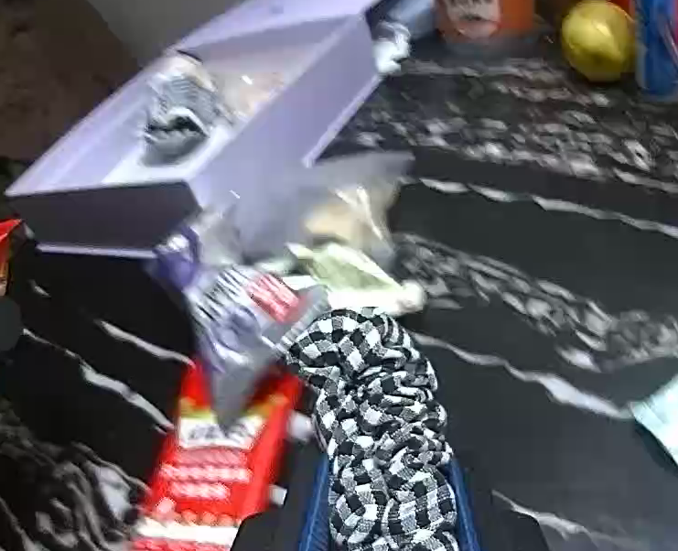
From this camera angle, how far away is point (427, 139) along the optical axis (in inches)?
13.65

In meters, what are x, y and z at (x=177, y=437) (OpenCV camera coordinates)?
(-0.068, 0.066, 0.222)

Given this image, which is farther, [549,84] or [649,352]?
[549,84]

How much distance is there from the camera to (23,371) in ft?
1.02

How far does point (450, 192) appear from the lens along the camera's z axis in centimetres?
29.7

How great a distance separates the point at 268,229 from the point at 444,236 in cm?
10.1

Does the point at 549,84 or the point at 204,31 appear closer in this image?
the point at 549,84

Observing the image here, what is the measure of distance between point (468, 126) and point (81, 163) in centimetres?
32.3

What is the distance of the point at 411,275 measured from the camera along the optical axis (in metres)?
0.26

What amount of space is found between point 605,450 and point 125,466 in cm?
19.8

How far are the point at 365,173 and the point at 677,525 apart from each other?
0.685 feet

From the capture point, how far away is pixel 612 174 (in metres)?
0.27

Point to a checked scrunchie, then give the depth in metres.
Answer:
[383, 425], 0.112 metres

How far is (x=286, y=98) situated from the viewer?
1.117 feet

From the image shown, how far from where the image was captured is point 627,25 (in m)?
0.31

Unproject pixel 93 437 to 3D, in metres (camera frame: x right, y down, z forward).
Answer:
(-0.122, 0.077, 0.251)

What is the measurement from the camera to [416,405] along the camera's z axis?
11.4 cm

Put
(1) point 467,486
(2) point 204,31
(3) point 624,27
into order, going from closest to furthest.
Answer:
(1) point 467,486 → (3) point 624,27 → (2) point 204,31
